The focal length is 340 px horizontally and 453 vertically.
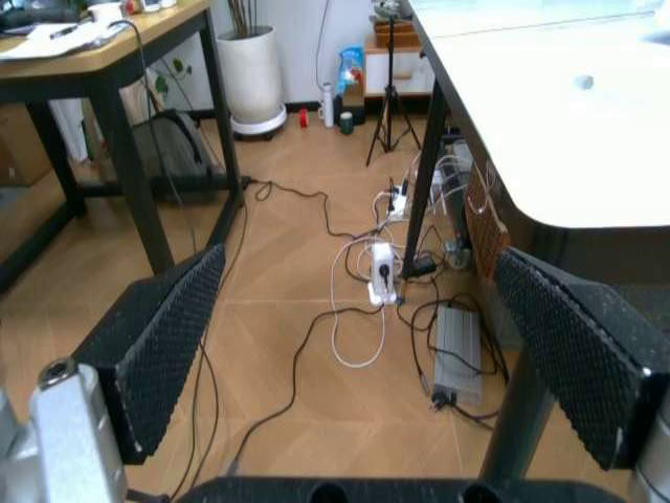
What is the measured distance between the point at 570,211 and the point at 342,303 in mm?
1081

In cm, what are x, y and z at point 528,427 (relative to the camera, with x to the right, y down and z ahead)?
(22.0, 14.8, 38.3)

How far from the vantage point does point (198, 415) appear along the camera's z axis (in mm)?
1022

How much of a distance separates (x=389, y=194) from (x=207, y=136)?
1.42 meters

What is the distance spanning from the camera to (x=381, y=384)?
1.05m

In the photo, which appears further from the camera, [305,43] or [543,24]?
[305,43]

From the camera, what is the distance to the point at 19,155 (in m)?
2.01

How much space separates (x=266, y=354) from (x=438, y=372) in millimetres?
557

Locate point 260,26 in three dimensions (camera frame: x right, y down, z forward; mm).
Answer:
(-480, -1108, 2216)

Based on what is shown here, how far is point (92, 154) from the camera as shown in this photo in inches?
83.91

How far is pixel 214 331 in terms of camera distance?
1.23 meters

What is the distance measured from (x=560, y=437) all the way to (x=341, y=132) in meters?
1.76

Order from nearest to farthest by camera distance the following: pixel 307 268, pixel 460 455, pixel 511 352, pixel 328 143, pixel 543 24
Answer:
pixel 543 24
pixel 460 455
pixel 511 352
pixel 307 268
pixel 328 143

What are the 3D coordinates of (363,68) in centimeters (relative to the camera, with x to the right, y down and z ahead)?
(19.9, -90.3, 222.4)

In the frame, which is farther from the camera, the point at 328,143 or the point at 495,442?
the point at 328,143

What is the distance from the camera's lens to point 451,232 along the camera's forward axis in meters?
1.49

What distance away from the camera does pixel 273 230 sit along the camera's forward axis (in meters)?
1.61

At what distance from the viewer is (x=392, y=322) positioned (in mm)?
1206

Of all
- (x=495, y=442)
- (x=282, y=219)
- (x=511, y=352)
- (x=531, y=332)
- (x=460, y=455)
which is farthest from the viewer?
(x=282, y=219)

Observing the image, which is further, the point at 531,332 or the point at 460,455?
the point at 460,455

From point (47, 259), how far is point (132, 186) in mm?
1043

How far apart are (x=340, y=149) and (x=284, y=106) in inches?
21.67

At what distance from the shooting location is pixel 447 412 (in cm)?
97.8
